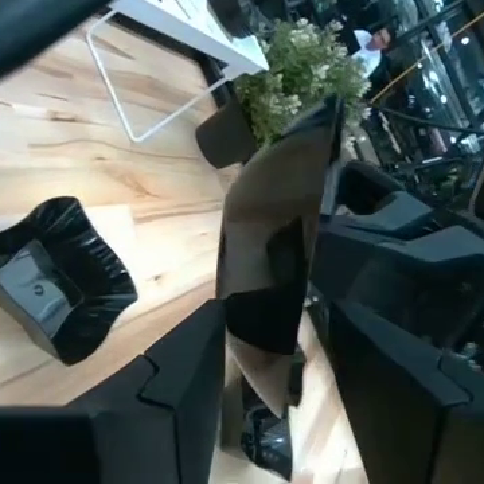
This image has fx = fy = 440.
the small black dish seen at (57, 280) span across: 78 mm.
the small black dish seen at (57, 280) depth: 298 mm.
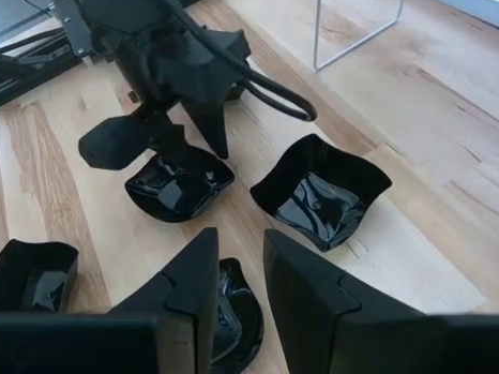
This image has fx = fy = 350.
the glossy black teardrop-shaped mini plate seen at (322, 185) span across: 83 mm.
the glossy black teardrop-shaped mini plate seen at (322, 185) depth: 313 mm.
